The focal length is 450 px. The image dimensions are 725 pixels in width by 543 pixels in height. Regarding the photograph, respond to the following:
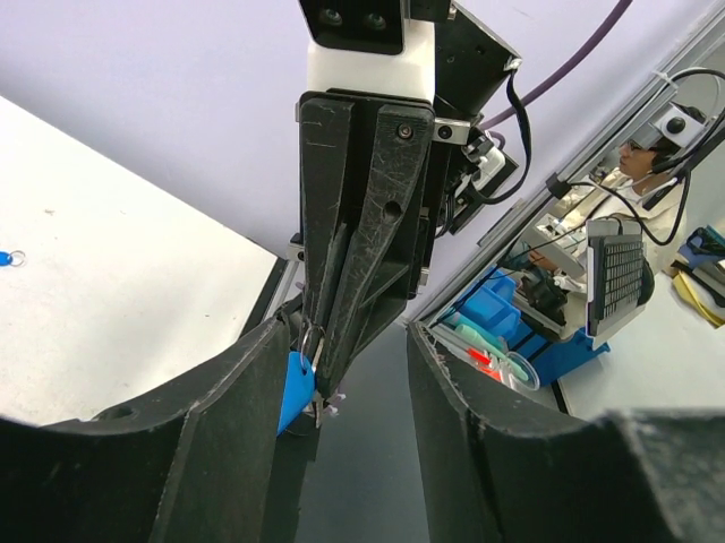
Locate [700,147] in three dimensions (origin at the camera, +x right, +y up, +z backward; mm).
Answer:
(411, 156, -531)

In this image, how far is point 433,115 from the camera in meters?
0.179

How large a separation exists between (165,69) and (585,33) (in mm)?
638

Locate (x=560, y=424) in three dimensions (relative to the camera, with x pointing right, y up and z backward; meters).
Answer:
(0.030, -0.022, -0.066)

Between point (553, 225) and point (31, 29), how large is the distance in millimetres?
933

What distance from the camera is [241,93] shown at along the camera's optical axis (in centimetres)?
72.6

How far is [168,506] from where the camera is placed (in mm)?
63

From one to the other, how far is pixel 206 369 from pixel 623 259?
761 mm

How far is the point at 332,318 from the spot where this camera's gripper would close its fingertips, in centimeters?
3.0

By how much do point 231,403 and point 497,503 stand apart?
53mm

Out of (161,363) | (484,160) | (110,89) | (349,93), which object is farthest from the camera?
(110,89)

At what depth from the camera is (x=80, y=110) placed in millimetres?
772

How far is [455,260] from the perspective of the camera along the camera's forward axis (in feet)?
2.803

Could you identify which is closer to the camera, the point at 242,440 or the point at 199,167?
the point at 242,440

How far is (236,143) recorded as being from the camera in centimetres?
77.7

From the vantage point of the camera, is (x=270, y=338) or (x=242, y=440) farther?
(x=270, y=338)

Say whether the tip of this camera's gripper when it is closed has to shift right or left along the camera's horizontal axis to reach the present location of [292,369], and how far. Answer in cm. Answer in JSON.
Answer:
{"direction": "left", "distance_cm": 2.0}

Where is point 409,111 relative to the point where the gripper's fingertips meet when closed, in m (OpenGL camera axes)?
(0.025, 0.083, -0.029)

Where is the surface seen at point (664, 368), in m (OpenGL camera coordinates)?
(1.600, -0.482, -2.315)

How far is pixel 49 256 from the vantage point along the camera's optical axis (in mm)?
573

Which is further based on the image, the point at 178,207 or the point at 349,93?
the point at 178,207

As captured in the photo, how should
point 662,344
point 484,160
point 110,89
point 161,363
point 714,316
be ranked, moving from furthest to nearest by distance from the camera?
point 662,344 → point 714,316 → point 110,89 → point 161,363 → point 484,160

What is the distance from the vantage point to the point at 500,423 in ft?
0.217

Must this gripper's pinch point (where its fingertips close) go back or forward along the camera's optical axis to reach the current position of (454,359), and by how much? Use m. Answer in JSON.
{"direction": "back", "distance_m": 0.045}

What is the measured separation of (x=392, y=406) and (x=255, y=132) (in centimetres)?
52.4

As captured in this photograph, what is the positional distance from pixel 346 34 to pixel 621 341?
291.7cm

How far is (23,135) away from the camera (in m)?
0.686
